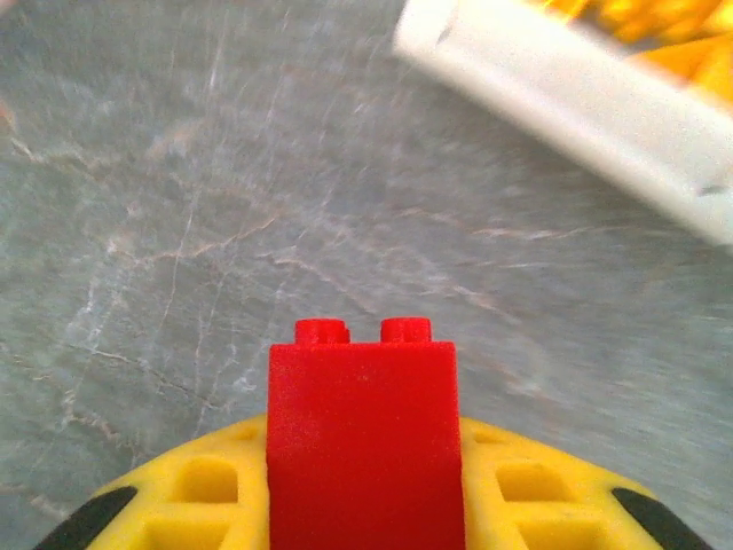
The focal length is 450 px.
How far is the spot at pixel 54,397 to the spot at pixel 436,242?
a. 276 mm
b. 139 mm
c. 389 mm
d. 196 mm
b

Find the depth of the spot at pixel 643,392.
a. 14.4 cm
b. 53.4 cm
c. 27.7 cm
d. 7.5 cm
a

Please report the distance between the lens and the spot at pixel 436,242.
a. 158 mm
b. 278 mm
a

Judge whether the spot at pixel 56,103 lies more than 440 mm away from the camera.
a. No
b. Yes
a

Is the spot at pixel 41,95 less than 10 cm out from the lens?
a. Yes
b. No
b

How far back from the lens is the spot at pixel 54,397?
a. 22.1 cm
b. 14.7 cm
b

